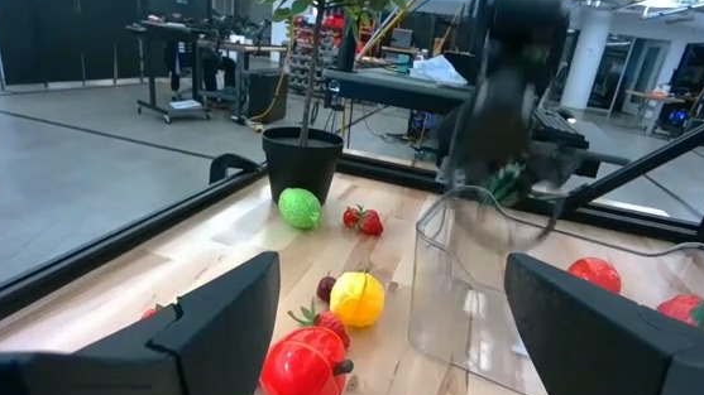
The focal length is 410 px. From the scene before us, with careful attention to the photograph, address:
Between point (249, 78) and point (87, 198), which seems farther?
point (249, 78)

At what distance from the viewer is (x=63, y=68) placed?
4473 mm

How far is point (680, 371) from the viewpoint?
5.6cm

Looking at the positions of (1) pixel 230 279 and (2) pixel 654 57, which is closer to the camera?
(1) pixel 230 279

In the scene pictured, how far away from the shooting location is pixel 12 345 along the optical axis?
12.20 inches

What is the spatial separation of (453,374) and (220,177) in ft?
1.64

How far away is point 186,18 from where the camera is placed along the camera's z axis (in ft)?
14.39

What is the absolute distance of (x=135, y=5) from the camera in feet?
15.32

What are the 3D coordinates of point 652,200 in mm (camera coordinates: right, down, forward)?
(2211, 19, 2950)

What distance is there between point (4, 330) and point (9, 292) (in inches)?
1.27

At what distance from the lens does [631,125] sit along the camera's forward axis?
14.565 feet

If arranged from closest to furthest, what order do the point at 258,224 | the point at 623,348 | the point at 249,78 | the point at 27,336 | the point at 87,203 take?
1. the point at 623,348
2. the point at 27,336
3. the point at 258,224
4. the point at 87,203
5. the point at 249,78

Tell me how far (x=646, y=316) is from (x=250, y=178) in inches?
24.56

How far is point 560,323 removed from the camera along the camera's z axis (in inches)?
3.23

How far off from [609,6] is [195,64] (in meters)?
4.38

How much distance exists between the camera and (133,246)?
450mm

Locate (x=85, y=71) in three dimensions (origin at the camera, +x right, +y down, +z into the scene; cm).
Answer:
(-301.4, -142.8, 462.3)

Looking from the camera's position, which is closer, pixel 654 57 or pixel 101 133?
pixel 101 133

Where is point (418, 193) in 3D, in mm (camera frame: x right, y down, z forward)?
(114, -6, 696)

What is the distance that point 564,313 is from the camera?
81 mm

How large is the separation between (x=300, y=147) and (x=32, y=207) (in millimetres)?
2292

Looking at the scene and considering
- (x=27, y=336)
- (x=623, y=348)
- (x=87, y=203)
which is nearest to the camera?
(x=623, y=348)

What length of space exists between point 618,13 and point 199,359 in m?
5.53
